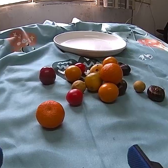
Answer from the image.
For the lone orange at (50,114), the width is 2 inches.
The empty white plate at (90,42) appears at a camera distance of 21 inches.
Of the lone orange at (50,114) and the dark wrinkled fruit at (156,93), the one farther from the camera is the dark wrinkled fruit.
